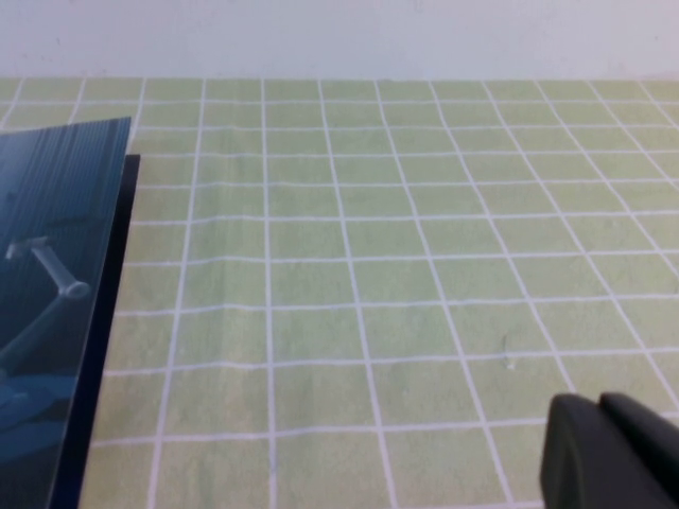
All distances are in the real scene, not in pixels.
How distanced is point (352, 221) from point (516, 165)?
0.468 feet

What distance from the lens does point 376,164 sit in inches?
18.11

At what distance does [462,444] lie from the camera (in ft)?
0.933

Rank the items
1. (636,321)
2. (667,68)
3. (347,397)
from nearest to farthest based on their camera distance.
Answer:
(347,397) → (636,321) → (667,68)

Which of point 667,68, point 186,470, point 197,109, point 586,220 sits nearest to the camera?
point 186,470

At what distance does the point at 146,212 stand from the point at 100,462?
178mm

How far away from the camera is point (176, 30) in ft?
1.718

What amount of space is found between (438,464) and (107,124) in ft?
1.081

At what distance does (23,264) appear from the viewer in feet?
1.122

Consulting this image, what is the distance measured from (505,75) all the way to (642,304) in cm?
29.3

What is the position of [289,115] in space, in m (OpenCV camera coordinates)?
(-0.038, -0.122, 0.511)

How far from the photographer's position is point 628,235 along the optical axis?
41.1 cm

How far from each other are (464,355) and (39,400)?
7.74 inches

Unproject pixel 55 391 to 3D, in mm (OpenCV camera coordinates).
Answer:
(-122, 53, 280)

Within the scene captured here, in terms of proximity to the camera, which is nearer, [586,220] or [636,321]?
[636,321]

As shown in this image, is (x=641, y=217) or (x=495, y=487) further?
(x=641, y=217)

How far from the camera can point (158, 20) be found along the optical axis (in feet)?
1.700

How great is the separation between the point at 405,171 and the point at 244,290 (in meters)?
0.165

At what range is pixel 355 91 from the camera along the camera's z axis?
1.800ft

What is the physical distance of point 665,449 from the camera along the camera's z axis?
9.4 centimetres

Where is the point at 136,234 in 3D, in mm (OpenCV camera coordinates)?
(-119, -20, 384)

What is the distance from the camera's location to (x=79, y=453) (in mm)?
270

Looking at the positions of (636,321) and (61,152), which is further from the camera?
(61,152)
